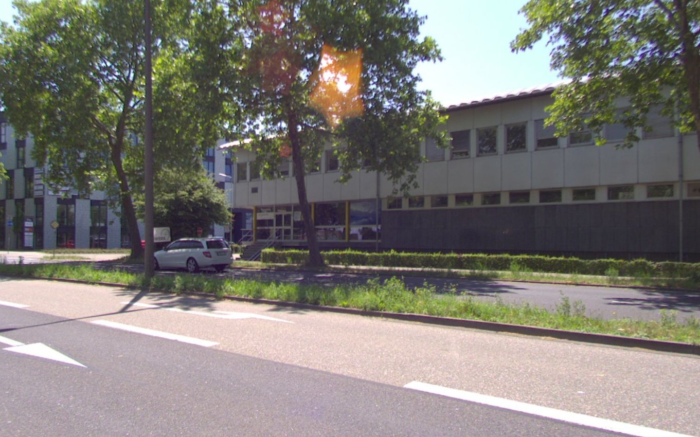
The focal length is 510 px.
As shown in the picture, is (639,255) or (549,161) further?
(549,161)

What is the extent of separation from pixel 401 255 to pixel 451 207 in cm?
426

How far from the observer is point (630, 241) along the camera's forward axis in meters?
25.2

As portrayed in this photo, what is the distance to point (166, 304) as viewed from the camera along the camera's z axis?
11.1 m

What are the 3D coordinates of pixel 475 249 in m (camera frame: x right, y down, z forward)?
(6.82, 1.68, 29.32)

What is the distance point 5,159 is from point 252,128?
5440 centimetres

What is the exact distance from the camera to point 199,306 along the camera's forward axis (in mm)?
10999

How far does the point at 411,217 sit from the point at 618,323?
23514 millimetres

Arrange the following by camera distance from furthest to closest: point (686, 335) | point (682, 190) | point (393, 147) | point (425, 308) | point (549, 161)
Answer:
point (549, 161)
point (682, 190)
point (393, 147)
point (425, 308)
point (686, 335)

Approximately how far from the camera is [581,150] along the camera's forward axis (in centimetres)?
2604

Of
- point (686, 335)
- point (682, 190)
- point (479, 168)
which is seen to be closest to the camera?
point (686, 335)

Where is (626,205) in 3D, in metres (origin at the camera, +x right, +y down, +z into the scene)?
(12.56, -0.58, 25.37)

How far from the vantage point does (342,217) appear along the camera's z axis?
126ft

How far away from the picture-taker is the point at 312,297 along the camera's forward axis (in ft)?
35.4

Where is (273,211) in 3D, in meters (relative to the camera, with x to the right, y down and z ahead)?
(-5.91, -0.51, 38.96)

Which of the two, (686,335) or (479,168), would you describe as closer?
(686,335)

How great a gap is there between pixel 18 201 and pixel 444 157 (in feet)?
186

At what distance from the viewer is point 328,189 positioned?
114ft

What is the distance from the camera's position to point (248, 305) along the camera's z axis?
1118 centimetres

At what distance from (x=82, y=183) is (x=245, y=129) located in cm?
1646

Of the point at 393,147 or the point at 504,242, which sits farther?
the point at 504,242

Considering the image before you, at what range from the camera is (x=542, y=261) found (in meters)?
22.4

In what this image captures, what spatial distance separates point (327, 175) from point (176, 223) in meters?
17.0
